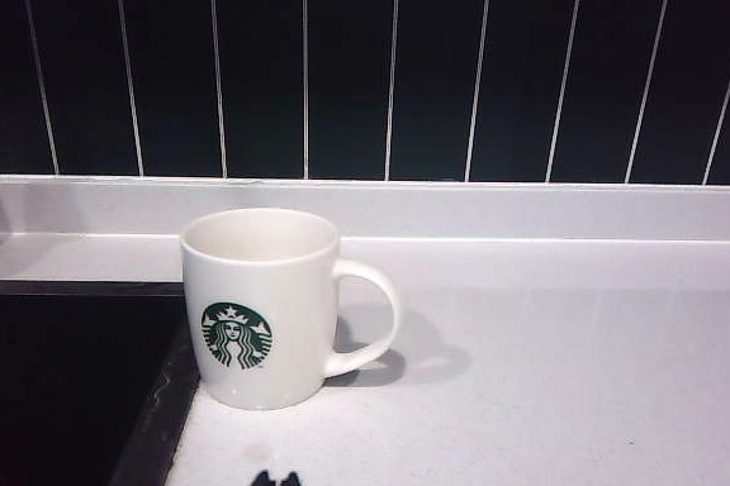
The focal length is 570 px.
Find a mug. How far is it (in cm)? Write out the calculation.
Pixel: (261, 309)
Endpoints: (189, 320), (393, 286)
Size in pixels = √((393 - 189)² + (320 - 286)²) = 207 px
True size ≈ 11.0 cm
Distance = focal length × true size / size in pixels = 570 × 11.0 / 207 = 30.3 cm
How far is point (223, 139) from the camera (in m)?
0.532
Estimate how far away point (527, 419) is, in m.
0.316
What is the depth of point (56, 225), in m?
0.550
